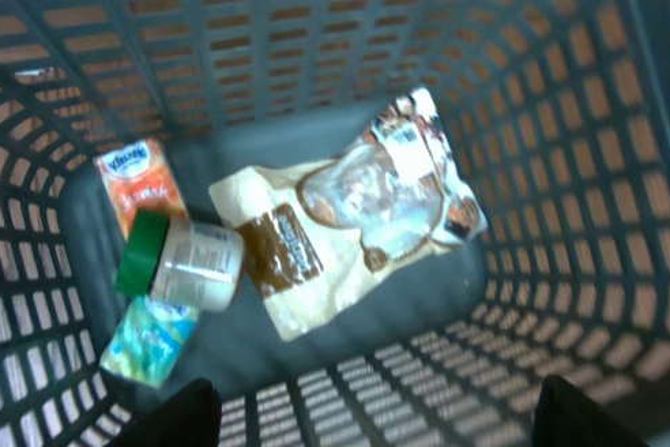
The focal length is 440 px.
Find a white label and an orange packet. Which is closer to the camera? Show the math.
White label: at (405, 142), depth ≈ 41.7 cm
Orange packet: at (135, 169), depth ≈ 35.7 cm
Depths: 35.7 < 41.7
Closer: orange packet
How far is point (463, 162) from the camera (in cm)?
43.6
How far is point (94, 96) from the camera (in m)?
0.284
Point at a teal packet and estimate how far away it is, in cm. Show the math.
Pixel: (155, 327)
Opposite edges: (120, 323), (179, 355)
Size in pixels = sqrt((179 - 120)^2 + (355 - 323)^2) = 67 px
Real size ≈ 5.2 cm
Distance = focal length * real size / size in pixels = 440 * 5.2 / 67 = 34.1 cm
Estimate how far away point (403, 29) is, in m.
0.307
